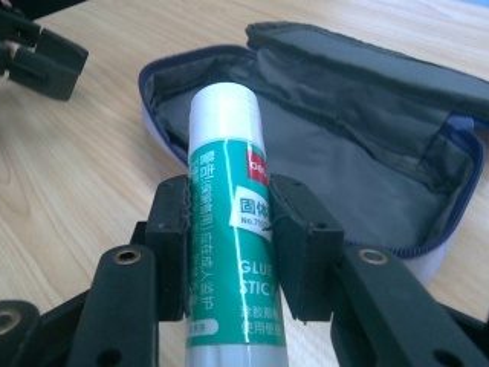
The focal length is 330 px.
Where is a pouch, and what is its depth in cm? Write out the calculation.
Location: (372, 113)
Opposite edges: (192, 52), (473, 190)
Size in the image = sqrt((473 - 192)^2 + (190 - 52)^2) = 313 px
Physical size: about 20.3 cm
Depth = focal length * physical size / size in the image = 330 * 20.3 / 313 = 21.4 cm
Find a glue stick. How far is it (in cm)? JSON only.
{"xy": [236, 332], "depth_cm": 7.4}
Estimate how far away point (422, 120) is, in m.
0.21
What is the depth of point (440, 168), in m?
0.20
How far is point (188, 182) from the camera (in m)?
0.10
